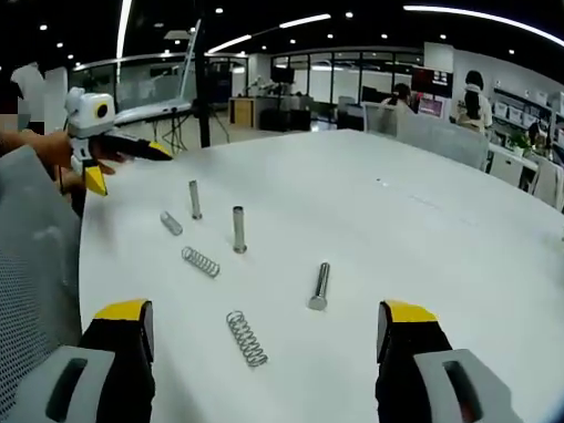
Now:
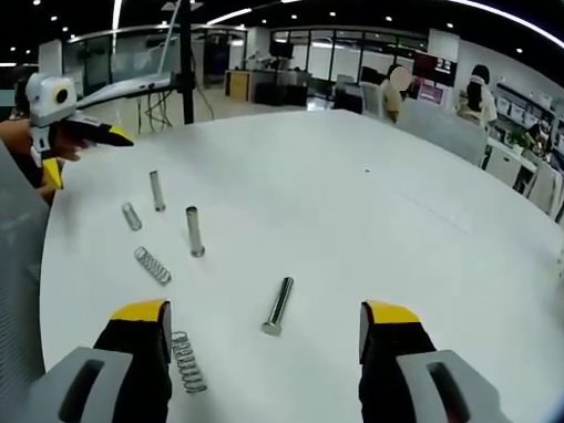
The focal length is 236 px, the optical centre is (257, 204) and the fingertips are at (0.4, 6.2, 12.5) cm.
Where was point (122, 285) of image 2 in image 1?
[171, 280]
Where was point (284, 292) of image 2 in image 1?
[323, 274]
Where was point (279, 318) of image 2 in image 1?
[324, 293]
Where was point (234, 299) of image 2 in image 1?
[279, 283]
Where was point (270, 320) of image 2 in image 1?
[317, 295]
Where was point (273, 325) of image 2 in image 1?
[320, 298]
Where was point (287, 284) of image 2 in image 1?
[324, 268]
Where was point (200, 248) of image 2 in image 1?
[242, 245]
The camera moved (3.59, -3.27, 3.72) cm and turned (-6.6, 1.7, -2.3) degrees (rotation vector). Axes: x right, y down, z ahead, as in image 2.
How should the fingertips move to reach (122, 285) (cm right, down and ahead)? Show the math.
In image 1: (171, 280)
Lens distortion: too large to triangulate
Depth by eye ≈ 20.6 cm
Right of the camera ≈ -14.1 cm
Down from the camera ≈ 8.5 cm
Offset = (right, down, depth) - fingertips = (-14.1, 8.5, 20.6) - (0.4, 6.2, 12.5) = (-14.5, 2.3, 8.1) cm
Between the fingers? no
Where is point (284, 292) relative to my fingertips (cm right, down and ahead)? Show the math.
In image 1: (323, 274)
Lens distortion: small
Corrected for the turn = (323, 274) rotated by (6.6, -1.7, 2.3) degrees = (312, 247)
Disparity in y = 247 - 292 = -45 px
Pixels from centre = 247 - 204 = 43 px
Depth = (focal length * move down - pixels from centre * move ahead) / disparity = (236 * (-3.27) - 43 * 3.72) / (-45) = (-771.72 - 159.96) / (-45) = -931.68 / (-45) = 20.7 cm
Right of the camera ≈ 2.5 cm
Down from the camera ≈ 8.2 cm
Offset = (right, down, depth) - fingertips = (2.5, 8.2, 20.7) - (0.4, 6.2, 12.5) = (2.1, 2.0, 8.2) cm
Between the fingers? no
